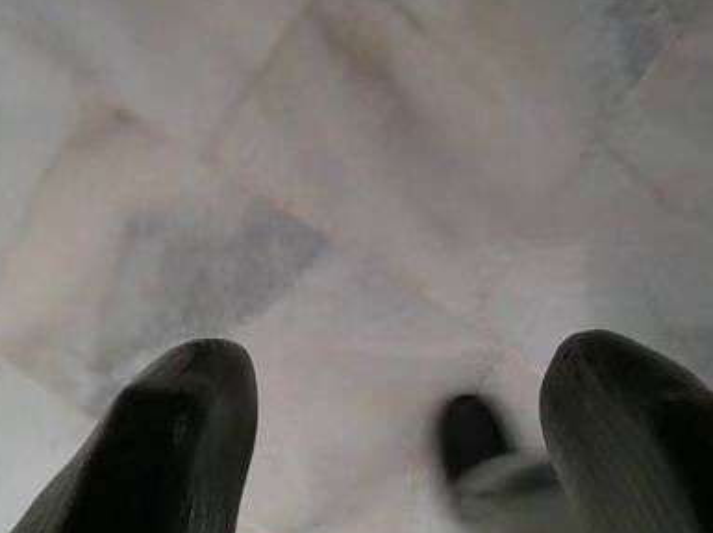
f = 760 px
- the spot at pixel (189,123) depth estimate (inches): 27.2
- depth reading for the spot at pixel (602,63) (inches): 26.6
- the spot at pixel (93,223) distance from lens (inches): 27.1
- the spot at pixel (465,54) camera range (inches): 26.9
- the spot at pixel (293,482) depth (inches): 25.7
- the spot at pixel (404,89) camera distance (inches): 26.9
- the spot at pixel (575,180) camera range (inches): 26.2
